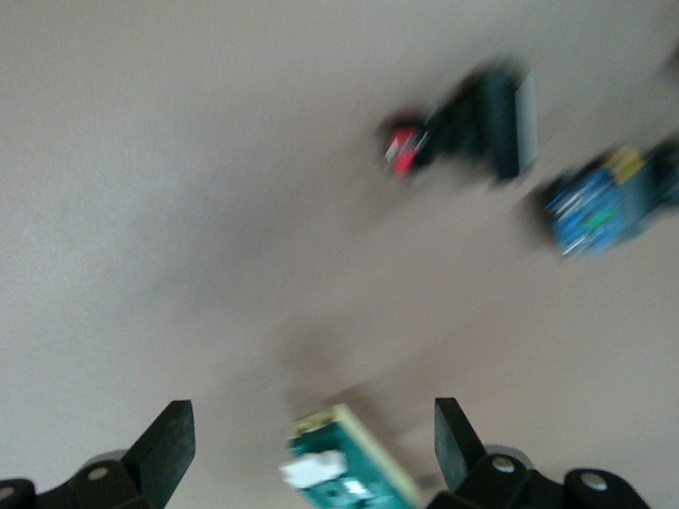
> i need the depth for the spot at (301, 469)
269 millimetres
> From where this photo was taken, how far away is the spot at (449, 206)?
225 millimetres
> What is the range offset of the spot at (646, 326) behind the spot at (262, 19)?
70 millimetres
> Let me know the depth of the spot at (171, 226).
239 millimetres
